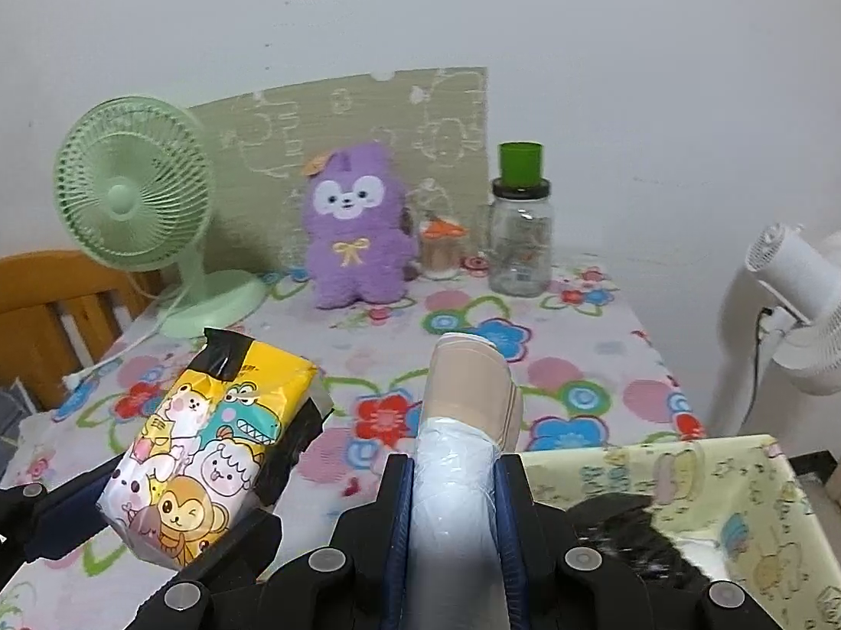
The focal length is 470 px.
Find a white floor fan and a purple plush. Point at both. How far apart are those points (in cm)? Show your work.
White floor fan: pixel (836, 322), depth ≈ 52.4 cm
Purple plush: pixel (360, 253), depth ≈ 56.3 cm
Offset in the image plane ≈ 68.3 cm
Depth offset = 56.3 - 52.4 = 3.9 cm
Distance = √(offset in the image plane² + depth offset²) = √(68.3² + 3.9²) = 68.4 cm
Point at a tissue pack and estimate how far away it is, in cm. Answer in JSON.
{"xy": [219, 446], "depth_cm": 11.8}
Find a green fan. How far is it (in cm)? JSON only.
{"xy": [134, 170], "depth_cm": 39.4}
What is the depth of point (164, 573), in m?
0.278
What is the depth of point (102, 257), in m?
0.457
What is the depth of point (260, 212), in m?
0.661
